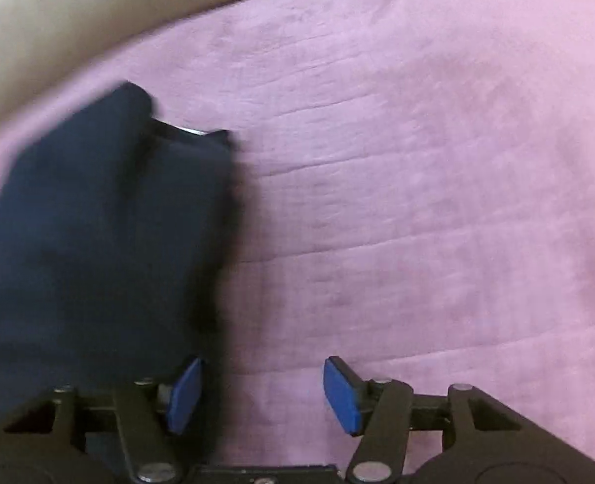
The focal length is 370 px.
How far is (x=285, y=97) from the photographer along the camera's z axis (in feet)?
0.96

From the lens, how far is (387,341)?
0.545 ft

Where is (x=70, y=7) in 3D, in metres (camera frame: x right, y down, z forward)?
(-0.382, -0.427, 0.448)

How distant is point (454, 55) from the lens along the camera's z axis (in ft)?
0.89

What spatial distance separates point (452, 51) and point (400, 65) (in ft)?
0.19

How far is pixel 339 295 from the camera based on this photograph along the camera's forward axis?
0.19 metres

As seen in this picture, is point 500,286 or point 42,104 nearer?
point 500,286

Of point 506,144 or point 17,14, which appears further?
point 17,14

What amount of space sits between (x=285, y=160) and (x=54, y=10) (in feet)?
1.93

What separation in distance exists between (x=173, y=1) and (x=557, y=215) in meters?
0.59

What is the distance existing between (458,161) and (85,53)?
664mm

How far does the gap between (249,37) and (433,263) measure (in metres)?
0.36

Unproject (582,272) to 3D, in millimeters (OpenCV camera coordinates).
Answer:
(153, 12, 150)

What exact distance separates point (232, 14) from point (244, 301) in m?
0.46

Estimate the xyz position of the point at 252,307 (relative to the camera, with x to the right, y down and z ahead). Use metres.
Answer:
(-0.025, 0.036, 0.200)

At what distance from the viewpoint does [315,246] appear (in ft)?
0.68

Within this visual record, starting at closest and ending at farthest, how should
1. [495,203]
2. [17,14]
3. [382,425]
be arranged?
1. [382,425]
2. [495,203]
3. [17,14]

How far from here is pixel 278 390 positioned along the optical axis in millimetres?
170

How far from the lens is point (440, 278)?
17.3cm

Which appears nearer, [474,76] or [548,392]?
[548,392]

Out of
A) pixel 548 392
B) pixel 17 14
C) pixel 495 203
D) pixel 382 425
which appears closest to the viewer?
pixel 382 425

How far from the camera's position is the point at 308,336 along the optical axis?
181 mm

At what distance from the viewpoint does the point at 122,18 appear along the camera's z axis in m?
0.49
